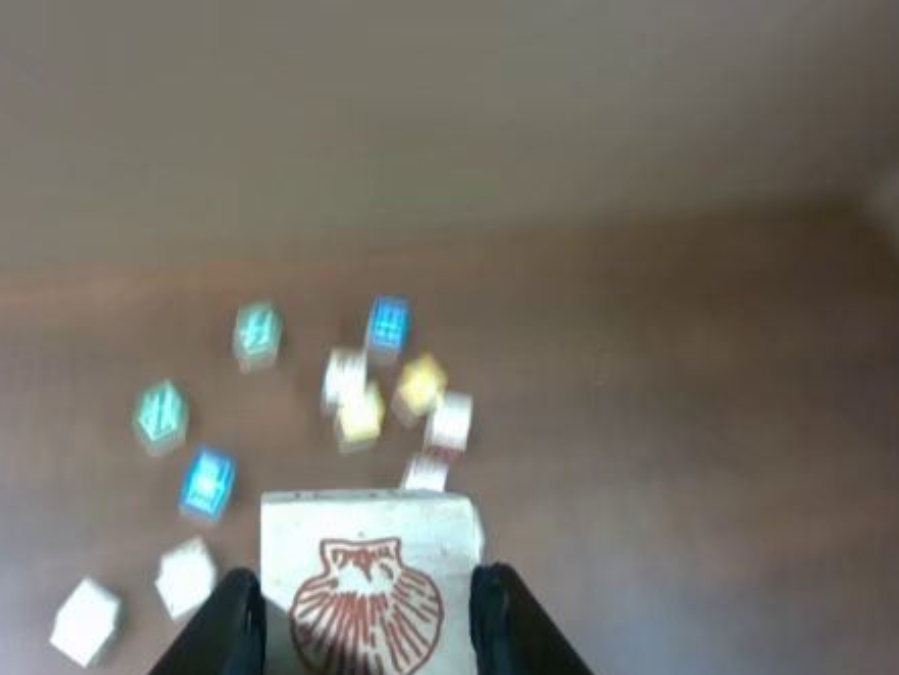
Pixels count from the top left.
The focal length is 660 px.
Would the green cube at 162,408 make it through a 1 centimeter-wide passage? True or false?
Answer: false
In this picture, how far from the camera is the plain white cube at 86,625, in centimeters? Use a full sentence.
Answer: The plain white cube at 86,625 has a depth from the camera of 38.6 centimeters.
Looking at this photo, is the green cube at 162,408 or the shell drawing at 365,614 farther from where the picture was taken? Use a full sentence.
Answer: In this photo, of the green cube at 162,408 and the shell drawing at 365,614, the more distant one is the green cube.
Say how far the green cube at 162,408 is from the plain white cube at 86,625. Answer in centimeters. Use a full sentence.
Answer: The distance of the green cube at 162,408 from the plain white cube at 86,625 is about 14.5 centimeters.
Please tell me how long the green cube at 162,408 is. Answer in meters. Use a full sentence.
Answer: A ruler laid along the green cube at 162,408 would read about 0.051 meters.
